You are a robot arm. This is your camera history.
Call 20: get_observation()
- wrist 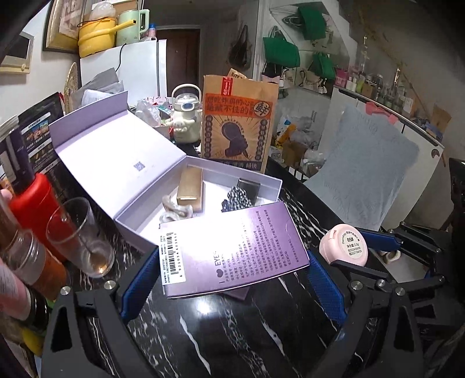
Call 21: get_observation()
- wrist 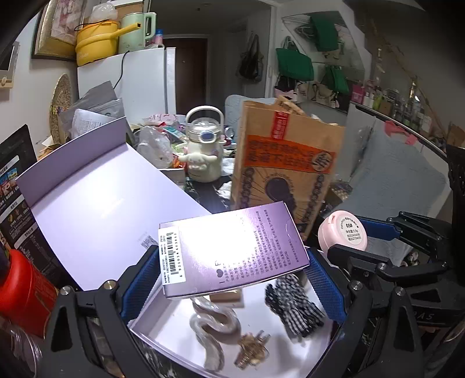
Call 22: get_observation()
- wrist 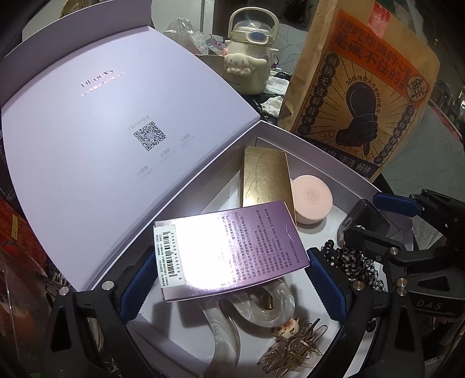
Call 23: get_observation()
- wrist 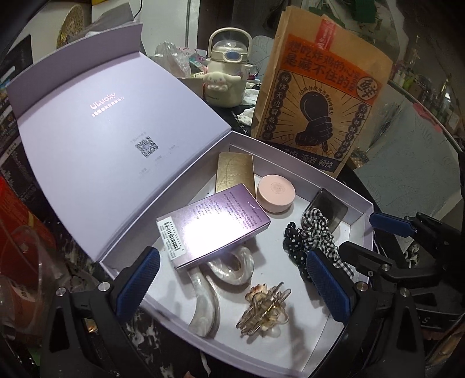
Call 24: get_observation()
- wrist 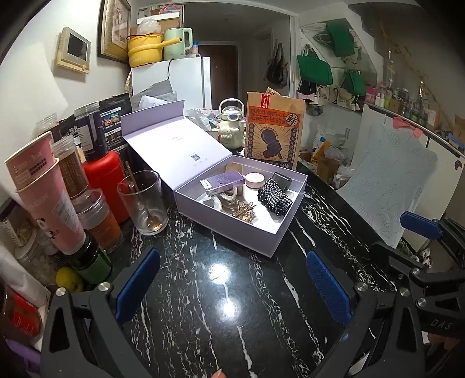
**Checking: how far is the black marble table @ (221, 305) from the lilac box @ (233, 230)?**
5.2 inches

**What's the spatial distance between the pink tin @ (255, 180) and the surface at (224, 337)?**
13.9 inches

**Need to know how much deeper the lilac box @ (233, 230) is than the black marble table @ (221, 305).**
3.4 inches

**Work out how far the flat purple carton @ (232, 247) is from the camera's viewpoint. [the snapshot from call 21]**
4.0 inches

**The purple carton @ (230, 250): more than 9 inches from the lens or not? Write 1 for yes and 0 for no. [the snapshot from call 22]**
0

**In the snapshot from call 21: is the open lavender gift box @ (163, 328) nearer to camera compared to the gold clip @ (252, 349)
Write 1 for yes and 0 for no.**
0

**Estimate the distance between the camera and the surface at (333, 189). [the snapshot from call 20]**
30.0 inches

